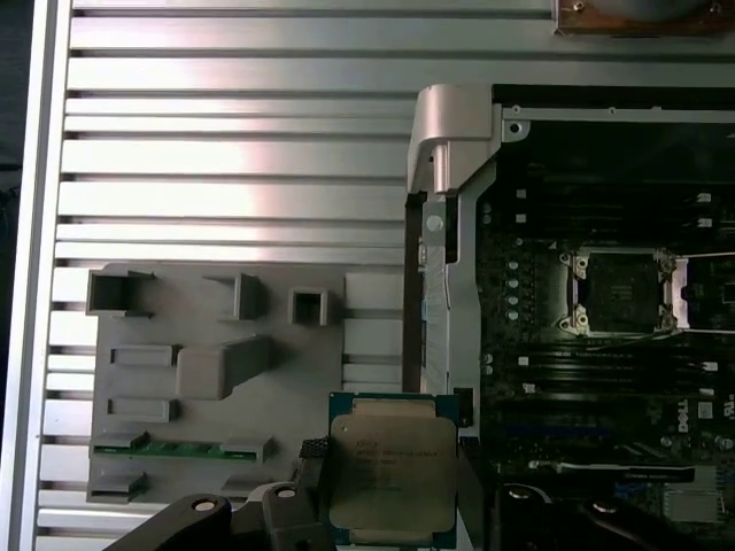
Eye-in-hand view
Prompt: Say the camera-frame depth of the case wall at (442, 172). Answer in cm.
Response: About 24.5cm.

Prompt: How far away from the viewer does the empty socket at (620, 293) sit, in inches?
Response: The camera is 14.7in from the empty socket at (620, 293).

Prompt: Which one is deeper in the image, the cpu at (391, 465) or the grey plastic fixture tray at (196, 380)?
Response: I'd go with the grey plastic fixture tray.

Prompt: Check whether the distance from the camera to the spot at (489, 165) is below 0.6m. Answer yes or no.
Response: Yes.

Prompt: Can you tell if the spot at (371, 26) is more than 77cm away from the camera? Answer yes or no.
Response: No.

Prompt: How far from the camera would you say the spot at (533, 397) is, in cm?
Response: Approximately 37.1cm.

